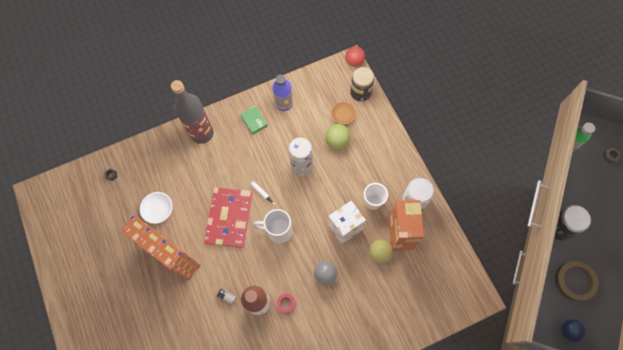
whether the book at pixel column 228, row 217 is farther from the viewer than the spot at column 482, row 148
nope
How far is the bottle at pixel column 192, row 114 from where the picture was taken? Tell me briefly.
Roughly 1.44 m from the viewpoint.
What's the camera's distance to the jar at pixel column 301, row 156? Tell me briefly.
Looks like 1.43 m.
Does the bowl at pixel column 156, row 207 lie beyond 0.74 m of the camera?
yep
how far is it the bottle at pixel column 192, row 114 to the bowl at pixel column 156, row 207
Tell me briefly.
Roughly 0.32 m in a straight line.
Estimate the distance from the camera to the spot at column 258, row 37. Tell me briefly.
The depth is 2.49 m.
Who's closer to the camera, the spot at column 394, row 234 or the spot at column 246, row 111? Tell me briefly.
The spot at column 394, row 234 is the nearer one.
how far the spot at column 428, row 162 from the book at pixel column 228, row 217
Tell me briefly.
Estimated: 1.07 m.
